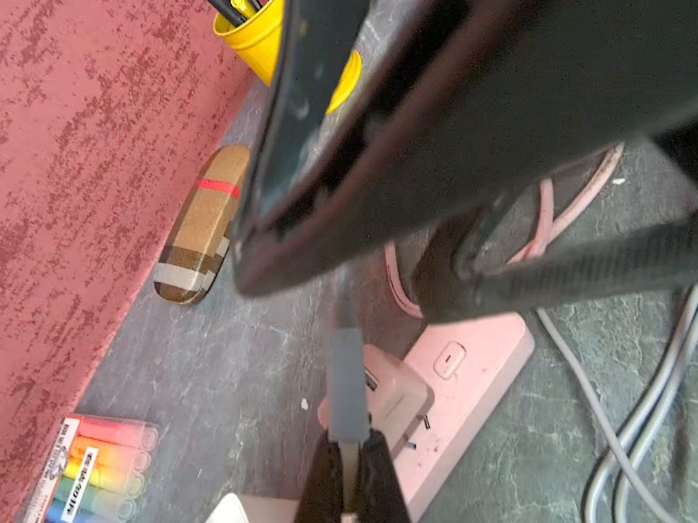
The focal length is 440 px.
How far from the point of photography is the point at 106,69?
0.45 metres

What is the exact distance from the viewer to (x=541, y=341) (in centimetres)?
23.8

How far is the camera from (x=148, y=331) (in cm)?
44.9

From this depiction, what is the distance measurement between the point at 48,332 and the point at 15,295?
4.9 centimetres

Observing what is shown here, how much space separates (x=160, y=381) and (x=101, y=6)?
361 millimetres

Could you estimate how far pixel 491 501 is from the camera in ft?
0.73

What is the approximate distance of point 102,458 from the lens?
38.2 cm

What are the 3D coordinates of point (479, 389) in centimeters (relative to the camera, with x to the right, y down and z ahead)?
(6.3, 5.6, 21.8)

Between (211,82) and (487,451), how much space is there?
49.4cm

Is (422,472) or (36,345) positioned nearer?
(422,472)

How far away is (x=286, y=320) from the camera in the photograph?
348 mm

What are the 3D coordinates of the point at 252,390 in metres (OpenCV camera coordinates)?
(-0.072, 0.088, 0.339)

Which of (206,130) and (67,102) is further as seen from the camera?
(206,130)

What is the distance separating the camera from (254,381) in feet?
1.12

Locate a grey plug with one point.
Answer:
[347,385]

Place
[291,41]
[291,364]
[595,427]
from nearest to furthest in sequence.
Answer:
[291,41]
[595,427]
[291,364]

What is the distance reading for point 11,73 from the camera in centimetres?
38.8

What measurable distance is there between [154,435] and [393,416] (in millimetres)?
254
